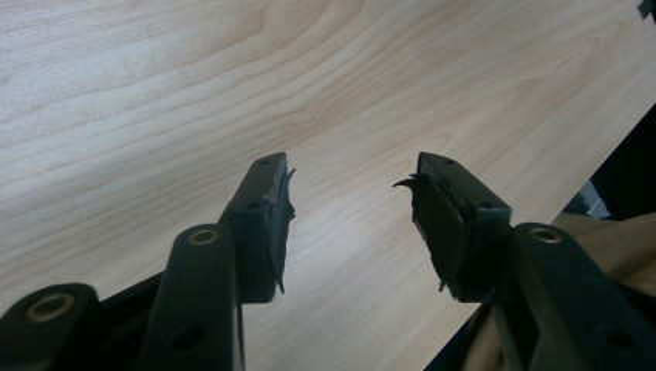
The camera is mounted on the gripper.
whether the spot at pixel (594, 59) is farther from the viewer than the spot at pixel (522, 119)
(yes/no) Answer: Yes
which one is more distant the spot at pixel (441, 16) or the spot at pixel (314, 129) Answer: The spot at pixel (441, 16)
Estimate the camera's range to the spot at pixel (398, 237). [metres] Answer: 0.230 m
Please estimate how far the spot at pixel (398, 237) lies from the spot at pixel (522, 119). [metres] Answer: 0.184 m
